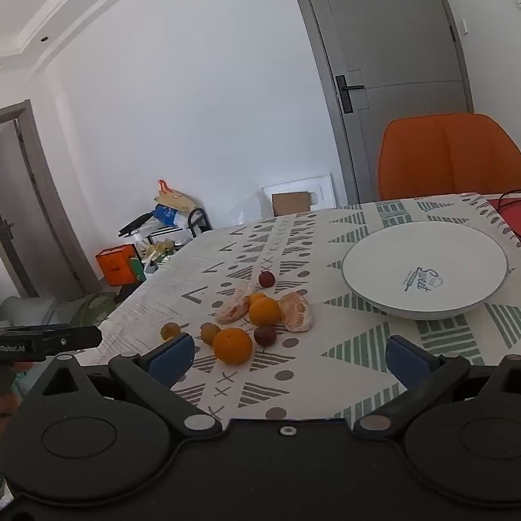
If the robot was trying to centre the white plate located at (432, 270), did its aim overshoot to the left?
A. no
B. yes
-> B.
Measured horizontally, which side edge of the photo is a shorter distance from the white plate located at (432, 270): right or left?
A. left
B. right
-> B.
